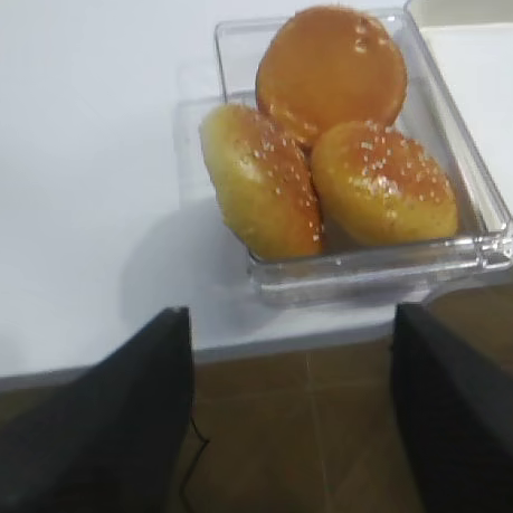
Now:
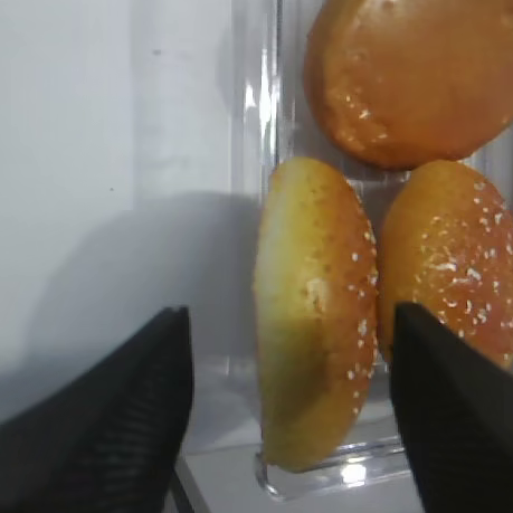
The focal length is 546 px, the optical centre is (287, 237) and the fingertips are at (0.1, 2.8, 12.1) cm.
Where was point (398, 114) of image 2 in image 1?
[318, 114]
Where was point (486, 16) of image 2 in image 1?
[342, 48]
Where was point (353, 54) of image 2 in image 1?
[274, 85]
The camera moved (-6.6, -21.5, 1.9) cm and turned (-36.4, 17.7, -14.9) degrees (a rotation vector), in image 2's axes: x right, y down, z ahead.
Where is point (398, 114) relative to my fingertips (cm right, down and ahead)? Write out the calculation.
In image 1: (318, 114)
Lens distortion: small
Without the rotation = (318, 114) rotated by (36.4, -17.7, 14.9) degrees = (225, -409)
Disparity in y = -409 − 114 = -523 px
Pixels from centre = -409 − 237 = -646 px
Depth = (focal length × move down − pixels from centre × move ahead) ÷ disparity = (546 × (-21.5) − (-646) × 1.9) ÷ (-523) = (-11739 − (-1227.4)) ÷ (-523) = -10511.6 ÷ (-523) = 20.1 cm
Right of the camera = (x − centre x) × depth ÷ focal length = (398 − 287) × 20.1 ÷ 546 = 4.1 cm
Down from the camera = (y − centre y) × depth ÷ focal length = (114 − 237) × 20.1 ÷ 546 = -4.5 cm
Offset = (right, down, depth) − fingertips = (4.1, -4.5, 20.1) − (0.1, 2.8, 12.1) = (4.0, -7.3, 8.0) cm
Between the fingers? no
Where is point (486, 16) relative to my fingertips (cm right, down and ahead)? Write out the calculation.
In image 1: (342, 48)
Lens distortion: small
Without the rotation = (342, 48) rotated by (36.4, -17.7, 14.9) degrees = (292, -539)
Disparity in y = -539 − 16 = -555 px
Pixels from centre = -539 − 237 = -776 px
Depth = (focal length × move down − pixels from centre × move ahead) ÷ disparity = (546 × (-21.5) − (-776) × 1.9) ÷ (-555) = (-11739 − (-1474.4)) ÷ (-555) = -10264.6 ÷ (-555) = 18.5 cm
Right of the camera = (x − centre x) × depth ÷ focal length = (486 − 287) × 18.5 ÷ 546 = 6.7 cm
Down from the camera = (y − centre y) × depth ÷ focal length = (16 − 237) × 18.5 ÷ 546 = -7.5 cm
Offset = (right, down, depth) − fingertips = (6.7, -7.5, 18.5) − (0.1, 2.8, 12.1) = (6.6, -10.3, 6.4) cm
Between the fingers? no
